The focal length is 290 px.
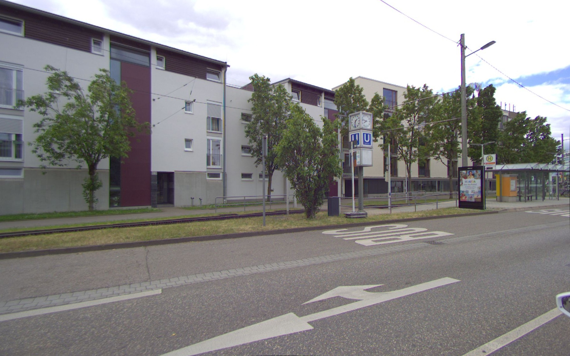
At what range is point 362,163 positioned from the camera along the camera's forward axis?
13.3 metres

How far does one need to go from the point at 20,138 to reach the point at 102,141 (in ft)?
17.4

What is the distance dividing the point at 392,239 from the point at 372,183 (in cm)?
2590

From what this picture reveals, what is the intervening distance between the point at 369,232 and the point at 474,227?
424 cm

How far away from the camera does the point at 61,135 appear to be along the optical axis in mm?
14188

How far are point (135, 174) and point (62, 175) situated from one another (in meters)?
3.86

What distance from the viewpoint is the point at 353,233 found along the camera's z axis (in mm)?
8955

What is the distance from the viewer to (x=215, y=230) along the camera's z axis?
852cm

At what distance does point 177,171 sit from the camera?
69.6 ft

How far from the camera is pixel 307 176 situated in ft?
35.5

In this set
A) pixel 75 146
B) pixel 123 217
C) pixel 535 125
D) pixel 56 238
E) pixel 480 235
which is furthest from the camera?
pixel 535 125

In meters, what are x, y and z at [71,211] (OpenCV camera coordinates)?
(-11.30, 1.61, 15.33)

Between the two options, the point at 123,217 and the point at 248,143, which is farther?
the point at 248,143

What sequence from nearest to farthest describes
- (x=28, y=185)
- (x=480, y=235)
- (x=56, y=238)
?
(x=56, y=238) → (x=480, y=235) → (x=28, y=185)

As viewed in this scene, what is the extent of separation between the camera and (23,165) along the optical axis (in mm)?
16095

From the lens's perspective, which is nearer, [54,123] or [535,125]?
[54,123]

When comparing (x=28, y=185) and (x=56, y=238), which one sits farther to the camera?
(x=28, y=185)

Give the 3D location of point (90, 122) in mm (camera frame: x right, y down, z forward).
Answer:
(-9879, -2795, 14645)

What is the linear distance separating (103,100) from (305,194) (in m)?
11.5

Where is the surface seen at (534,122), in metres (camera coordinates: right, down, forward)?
(34.16, -7.71, 40.31)

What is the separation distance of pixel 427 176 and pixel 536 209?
22.6 m

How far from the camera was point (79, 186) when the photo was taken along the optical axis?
693 inches

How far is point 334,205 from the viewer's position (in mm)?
13285
